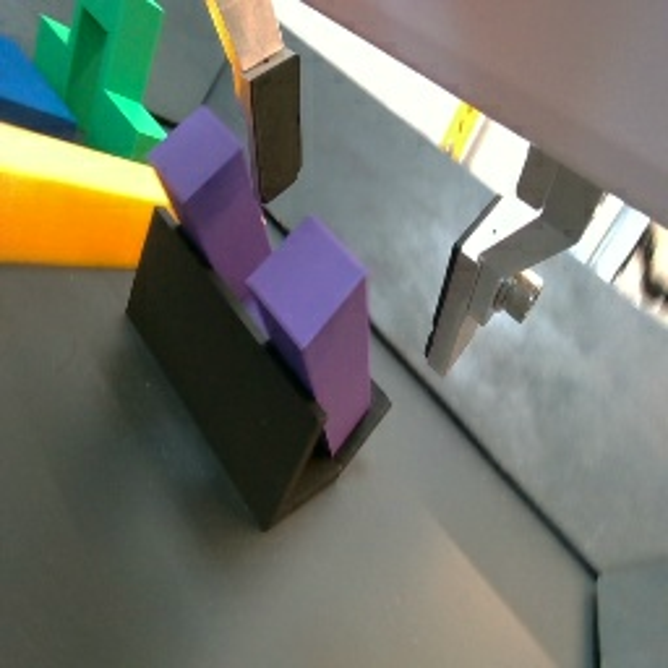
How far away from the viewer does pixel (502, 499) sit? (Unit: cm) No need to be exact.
Approximately 31 cm.

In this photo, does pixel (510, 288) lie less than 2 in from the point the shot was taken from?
No.

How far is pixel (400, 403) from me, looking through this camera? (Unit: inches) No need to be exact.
Approximately 13 in.

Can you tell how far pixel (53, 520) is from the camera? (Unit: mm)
Approximately 129 mm.

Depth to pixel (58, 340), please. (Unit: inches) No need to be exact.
Approximately 7 in.

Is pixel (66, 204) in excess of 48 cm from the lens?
No.

